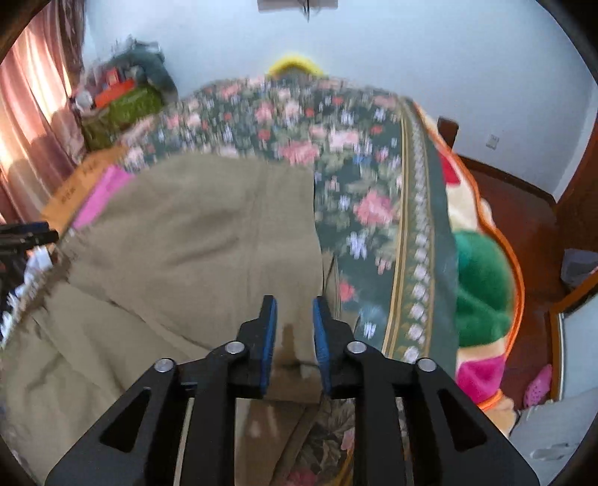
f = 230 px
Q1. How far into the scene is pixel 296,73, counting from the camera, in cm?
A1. Looks like 103.1 centimeters.

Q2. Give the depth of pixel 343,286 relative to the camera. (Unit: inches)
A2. The depth is 7.8 inches.

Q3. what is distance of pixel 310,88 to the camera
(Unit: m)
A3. Close to 0.473 meters.

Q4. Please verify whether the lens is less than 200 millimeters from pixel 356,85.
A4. No.

